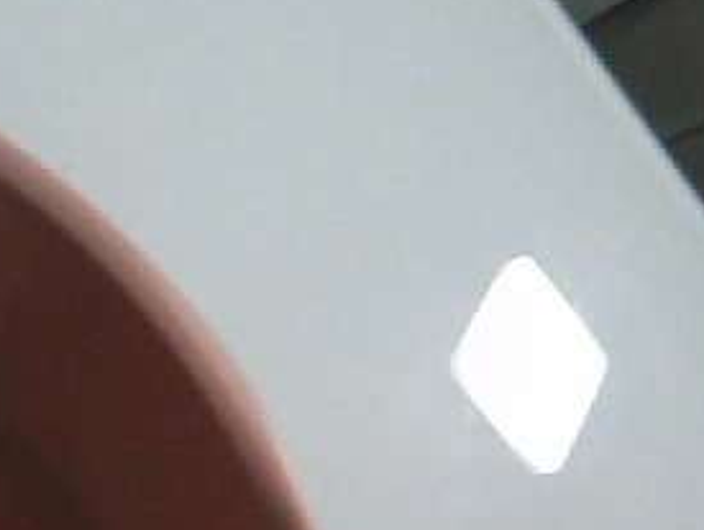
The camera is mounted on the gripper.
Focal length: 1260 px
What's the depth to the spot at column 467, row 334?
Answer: 0.478 m
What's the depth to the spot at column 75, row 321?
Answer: 0.148 m
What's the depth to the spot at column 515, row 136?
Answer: 0.530 m
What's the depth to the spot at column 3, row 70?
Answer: 0.362 m
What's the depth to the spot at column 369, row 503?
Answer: 0.419 m
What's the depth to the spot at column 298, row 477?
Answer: 0.401 m
